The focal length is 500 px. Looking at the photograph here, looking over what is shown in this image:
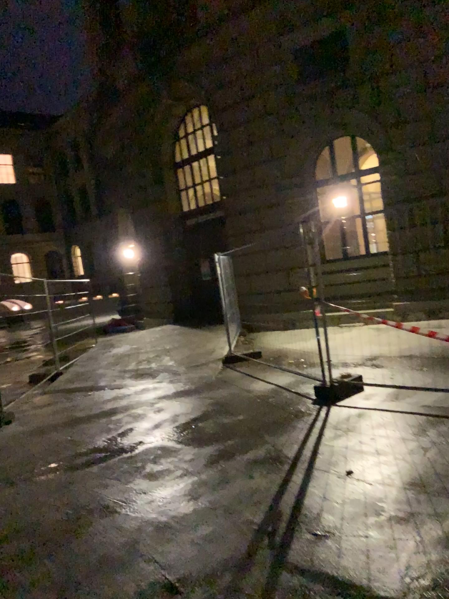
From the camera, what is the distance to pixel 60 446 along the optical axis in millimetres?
4934

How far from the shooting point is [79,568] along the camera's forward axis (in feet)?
8.82

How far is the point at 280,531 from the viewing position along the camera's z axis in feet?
9.25

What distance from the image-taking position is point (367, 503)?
9.94ft

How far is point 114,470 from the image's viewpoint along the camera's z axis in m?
4.08

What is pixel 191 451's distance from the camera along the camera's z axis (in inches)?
169

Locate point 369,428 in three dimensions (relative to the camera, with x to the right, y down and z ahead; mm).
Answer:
(1270, 1176, 4340)

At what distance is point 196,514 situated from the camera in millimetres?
3121

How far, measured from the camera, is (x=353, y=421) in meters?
4.57

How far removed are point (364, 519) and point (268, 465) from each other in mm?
1068

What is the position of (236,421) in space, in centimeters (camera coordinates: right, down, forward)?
(13, 128, 499)

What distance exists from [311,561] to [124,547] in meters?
1.07

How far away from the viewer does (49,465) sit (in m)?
4.41

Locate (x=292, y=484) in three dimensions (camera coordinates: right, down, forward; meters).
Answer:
(0.47, 1.31, 3.42)
